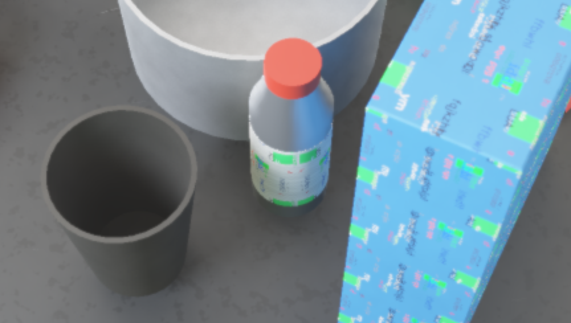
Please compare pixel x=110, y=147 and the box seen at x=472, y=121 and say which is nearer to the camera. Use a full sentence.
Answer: From the camera's viewpoint, the closer of pixel x=110, y=147 and the box seen at x=472, y=121 is the box seen at x=472, y=121.
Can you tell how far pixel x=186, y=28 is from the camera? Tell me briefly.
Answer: The camera sees pixel x=186, y=28 at a depth of 0.792 meters.
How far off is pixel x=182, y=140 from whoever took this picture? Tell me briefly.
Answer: The camera is separated from pixel x=182, y=140 by 0.639 meters.
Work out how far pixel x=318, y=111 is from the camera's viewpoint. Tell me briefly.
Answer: The z-distance from the camera to pixel x=318, y=111 is 0.643 meters.
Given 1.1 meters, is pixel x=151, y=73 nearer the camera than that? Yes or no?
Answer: Yes
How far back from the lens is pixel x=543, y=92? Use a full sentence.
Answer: From where the picture was taken, pixel x=543, y=92 is about 0.438 meters away.
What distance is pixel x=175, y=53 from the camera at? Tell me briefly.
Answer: Along the camera's viewing axis, pixel x=175, y=53 is 0.687 meters out.
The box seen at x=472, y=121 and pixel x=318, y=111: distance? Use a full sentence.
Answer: The distance separating the box seen at x=472, y=121 and pixel x=318, y=111 is roughly 0.218 meters.
